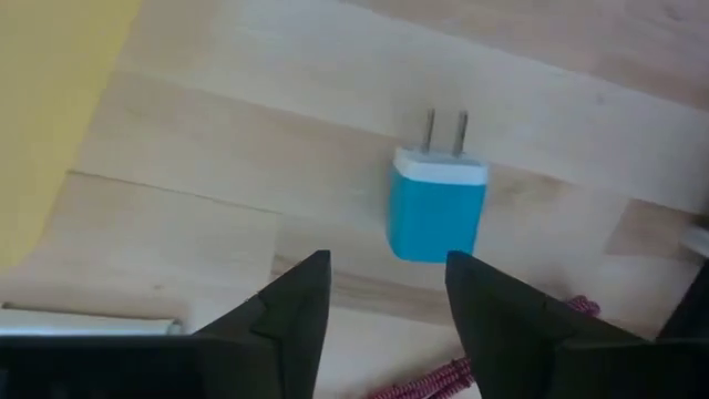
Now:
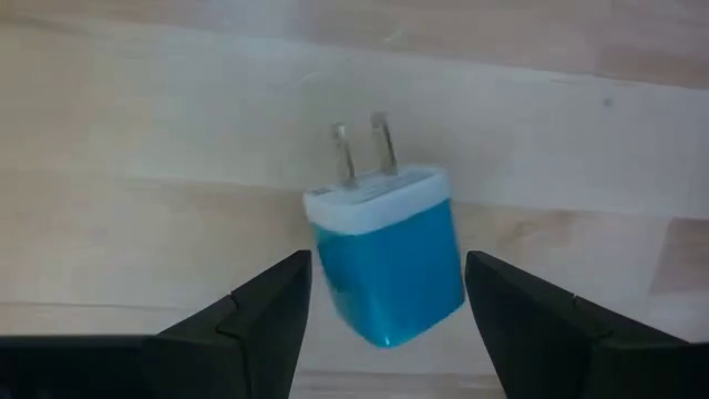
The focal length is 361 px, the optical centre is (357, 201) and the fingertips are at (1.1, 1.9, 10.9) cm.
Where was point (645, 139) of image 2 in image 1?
[623, 133]
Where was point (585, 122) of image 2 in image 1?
[580, 112]
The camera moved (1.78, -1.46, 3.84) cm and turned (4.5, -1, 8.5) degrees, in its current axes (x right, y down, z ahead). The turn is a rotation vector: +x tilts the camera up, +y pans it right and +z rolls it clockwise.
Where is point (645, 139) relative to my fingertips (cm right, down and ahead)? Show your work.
Match in image 1: (623, 133)
Lens distortion: small
Without the rotation = (623, 133) rotated by (-4.5, 1, -8.5) degrees = (618, 123)
Shift in x = 618 - 645 = -27 px
Pixels from centre = 618 - 357 = 261 px
Depth = (focal length * move right - pixels from centre * move ahead) / shift = (361 * 1.78 - 261 * 3.84) / (-27) = (642.58 - 1002.24) / (-27) = -359.66 / (-27) = 13.3 cm
Right of the camera ~ 10.8 cm
Down from the camera ~ -2.3 cm
Offset = (right, down, depth) - fingertips = (10.8, -2.3, 13.3) - (1.1, 1.9, 10.9) = (9.7, -4.2, 2.4) cm
Between the fingers? no
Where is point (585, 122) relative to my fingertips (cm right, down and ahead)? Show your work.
Match in image 1: (580, 112)
Lens distortion: small
Without the rotation = (580, 112) rotated by (-4.5, 1, -8.5) degrees = (571, 109)
Shift in x = 571 - 585 = -14 px
Pixels from centre = 571 - 357 = 214 px
Depth = (focal length * move right - pixels from centre * move ahead) / shift = (361 * 1.78 - 214 * 3.84) / (-14) = (642.58 - 821.76) / (-14) = -179.18 / (-14) = 12.8 cm
Right of the camera = (x - centre x) * depth / focal length = (585 - 357) * 12.8 / 361 = 8.1 cm
Down from the camera = (y - centre y) * depth / focal length = (122 - 201) * 12.8 / 361 = -2.8 cm
Offset = (right, down, depth) - fingertips = (8.1, -2.8, 12.8) - (1.1, 1.9, 10.9) = (7.0, -4.7, 1.9) cm
Between the fingers? no
